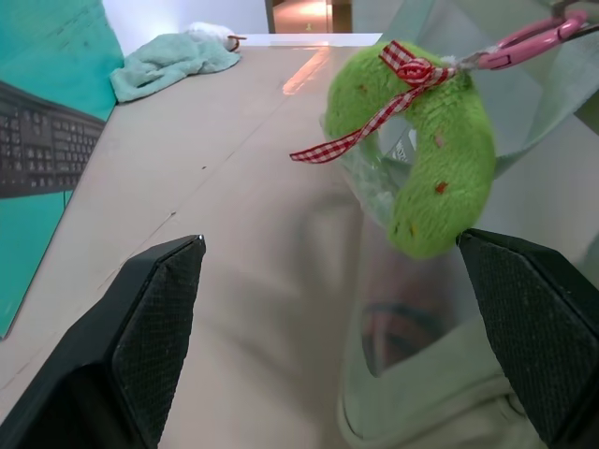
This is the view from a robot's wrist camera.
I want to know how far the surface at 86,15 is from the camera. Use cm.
About 46.6 cm from the camera.
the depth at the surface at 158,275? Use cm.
About 7.2 cm from the camera.
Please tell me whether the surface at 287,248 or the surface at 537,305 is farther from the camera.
The surface at 287,248 is further.
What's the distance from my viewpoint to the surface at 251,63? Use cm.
Roughly 59.4 cm.
